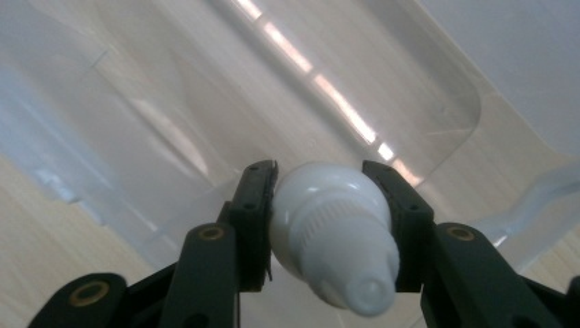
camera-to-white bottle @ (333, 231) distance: 6.3 centimeters.
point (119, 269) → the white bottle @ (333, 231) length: 20.3 centimeters.
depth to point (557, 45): 20.0 centimeters.
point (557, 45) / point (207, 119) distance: 24.2 centimeters.
